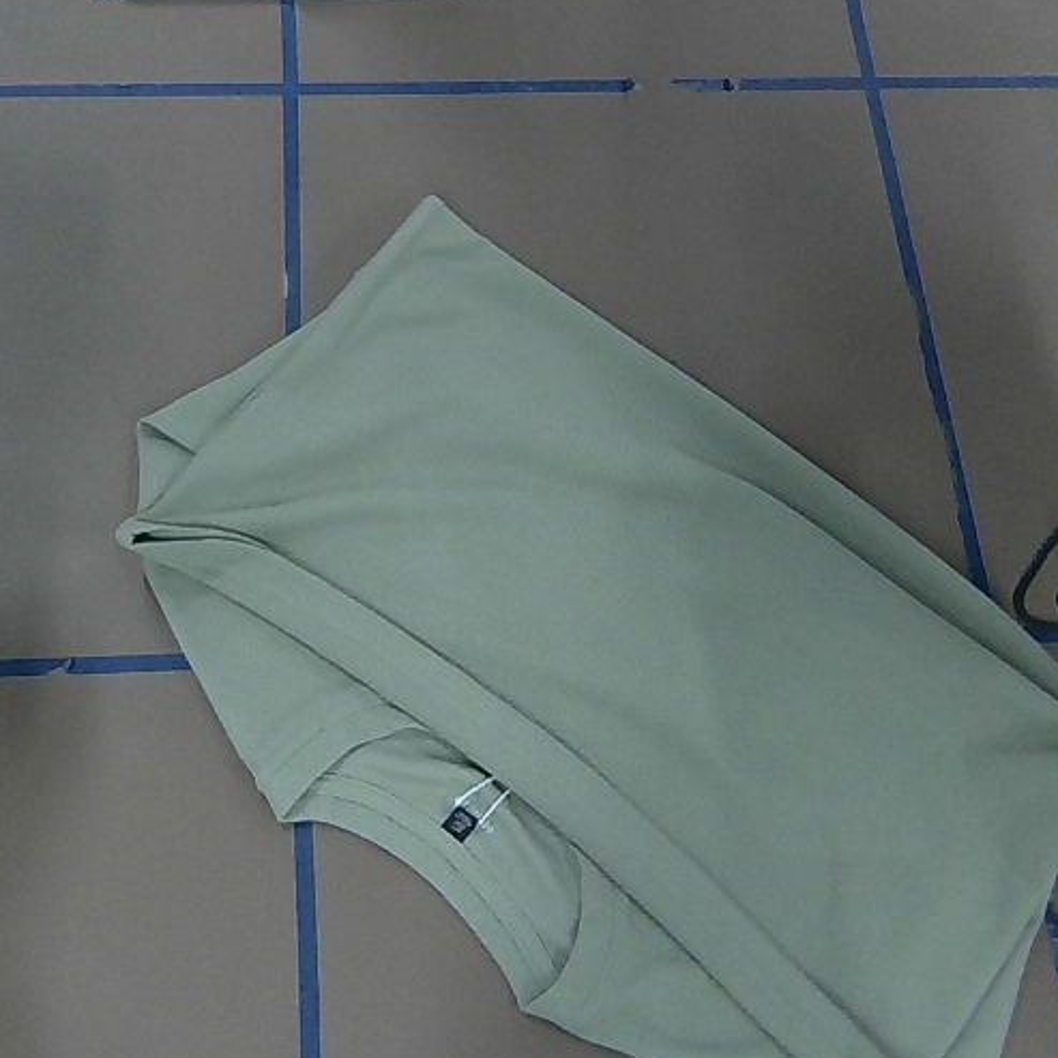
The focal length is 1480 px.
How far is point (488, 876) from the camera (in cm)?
78.4
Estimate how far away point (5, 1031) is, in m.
0.751
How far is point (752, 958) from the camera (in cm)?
77.5
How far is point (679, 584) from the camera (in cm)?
85.1
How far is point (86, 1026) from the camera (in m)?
0.751
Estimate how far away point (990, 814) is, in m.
0.795
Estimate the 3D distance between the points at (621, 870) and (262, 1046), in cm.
20.5
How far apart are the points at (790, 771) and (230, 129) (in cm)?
53.5
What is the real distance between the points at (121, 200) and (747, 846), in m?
0.551
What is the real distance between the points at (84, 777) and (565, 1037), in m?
0.287
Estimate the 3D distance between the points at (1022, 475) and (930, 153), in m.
0.245
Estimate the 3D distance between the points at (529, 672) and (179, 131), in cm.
42.8
